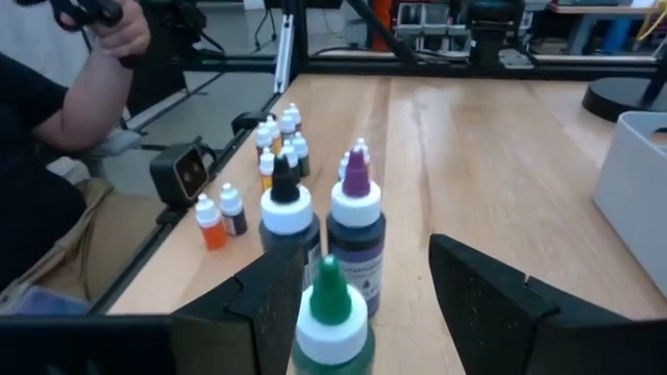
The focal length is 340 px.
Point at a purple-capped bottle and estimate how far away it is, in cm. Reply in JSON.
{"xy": [355, 218], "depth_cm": 17.7}
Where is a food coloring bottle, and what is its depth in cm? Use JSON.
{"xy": [290, 222], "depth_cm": 17.4}
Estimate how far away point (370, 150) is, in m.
0.415
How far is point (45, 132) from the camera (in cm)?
69.1
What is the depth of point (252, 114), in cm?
49.8
